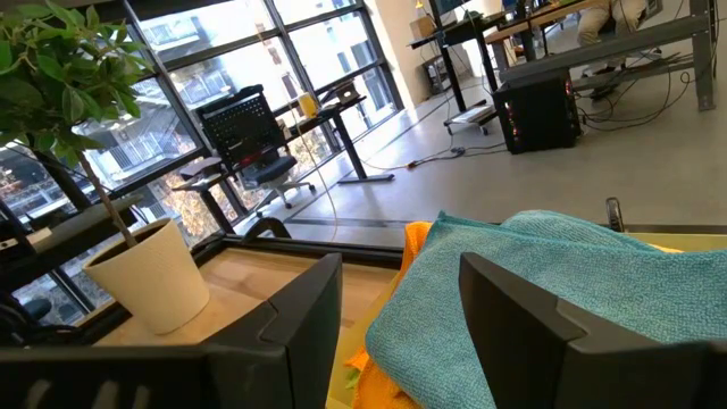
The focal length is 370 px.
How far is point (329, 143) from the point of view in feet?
13.677

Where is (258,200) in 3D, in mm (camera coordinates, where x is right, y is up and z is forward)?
(-1114, 55, 3778)

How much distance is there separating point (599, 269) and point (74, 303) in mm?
2988

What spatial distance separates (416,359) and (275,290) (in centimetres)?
34.5

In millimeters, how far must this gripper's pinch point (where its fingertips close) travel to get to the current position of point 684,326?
166

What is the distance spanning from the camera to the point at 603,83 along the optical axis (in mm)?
2709

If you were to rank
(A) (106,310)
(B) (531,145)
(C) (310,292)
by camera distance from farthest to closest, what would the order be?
(B) (531,145) > (A) (106,310) > (C) (310,292)

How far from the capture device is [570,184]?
6.926 ft

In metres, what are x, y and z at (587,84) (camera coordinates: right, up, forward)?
(1.672, 0.919, 2.767)

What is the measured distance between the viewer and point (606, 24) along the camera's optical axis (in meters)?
2.902

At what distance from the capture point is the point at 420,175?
313.9 cm

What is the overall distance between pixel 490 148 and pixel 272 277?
2865mm

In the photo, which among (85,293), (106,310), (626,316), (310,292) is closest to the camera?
(310,292)

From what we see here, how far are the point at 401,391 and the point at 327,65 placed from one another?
15.583ft

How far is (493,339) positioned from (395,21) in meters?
5.482

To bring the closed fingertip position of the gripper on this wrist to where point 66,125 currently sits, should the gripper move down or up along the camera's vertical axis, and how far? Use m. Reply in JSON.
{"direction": "up", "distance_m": 0.122}

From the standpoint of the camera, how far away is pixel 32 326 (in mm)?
599

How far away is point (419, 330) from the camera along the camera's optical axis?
22.8 centimetres

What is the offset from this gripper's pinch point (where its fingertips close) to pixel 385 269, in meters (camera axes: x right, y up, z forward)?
(0.013, -0.061, 0.350)

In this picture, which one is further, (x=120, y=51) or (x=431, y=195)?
(x=431, y=195)

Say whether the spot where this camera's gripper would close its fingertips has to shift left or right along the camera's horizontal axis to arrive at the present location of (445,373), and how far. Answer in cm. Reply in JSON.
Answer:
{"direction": "right", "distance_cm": 3.3}

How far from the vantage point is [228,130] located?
112.76 inches

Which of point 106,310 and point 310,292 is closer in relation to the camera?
point 310,292

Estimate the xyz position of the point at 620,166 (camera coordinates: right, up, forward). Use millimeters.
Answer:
(1442, 224, 2075)

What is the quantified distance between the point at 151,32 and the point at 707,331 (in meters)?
4.101

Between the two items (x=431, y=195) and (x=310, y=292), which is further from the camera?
(x=431, y=195)

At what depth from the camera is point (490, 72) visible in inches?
128.74
